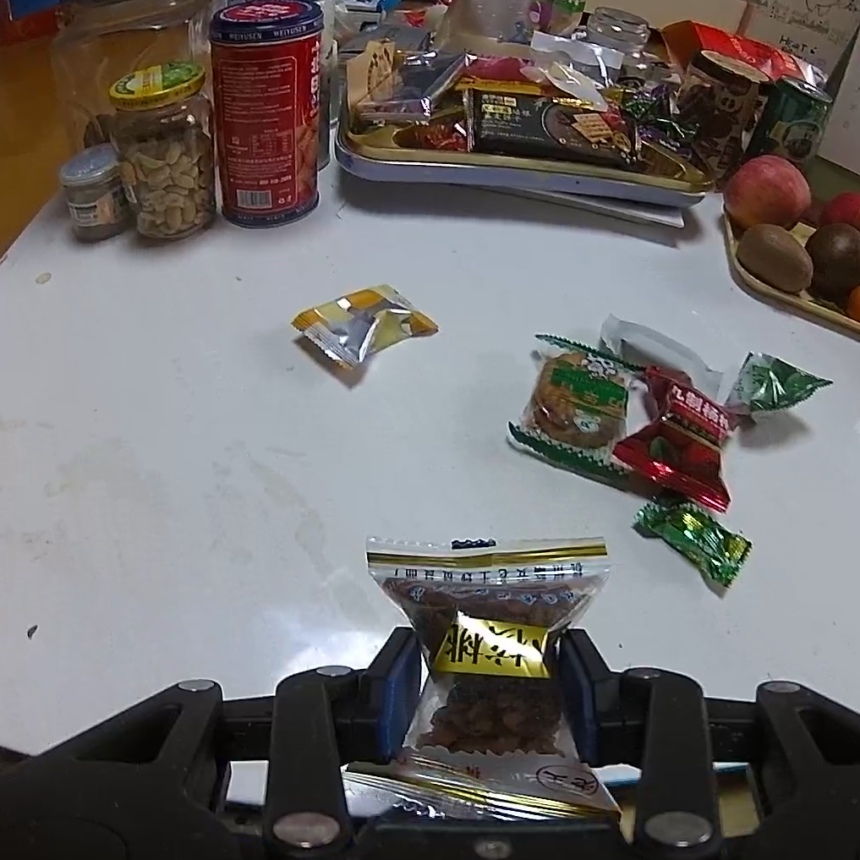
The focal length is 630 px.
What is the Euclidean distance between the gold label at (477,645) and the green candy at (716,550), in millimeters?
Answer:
Looks like 198 millimeters.
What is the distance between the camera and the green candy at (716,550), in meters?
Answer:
0.30 meters, roughly.
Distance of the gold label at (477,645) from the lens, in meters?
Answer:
I'd estimate 0.14 meters.
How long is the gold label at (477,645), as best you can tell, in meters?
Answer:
Probably 0.02 meters.
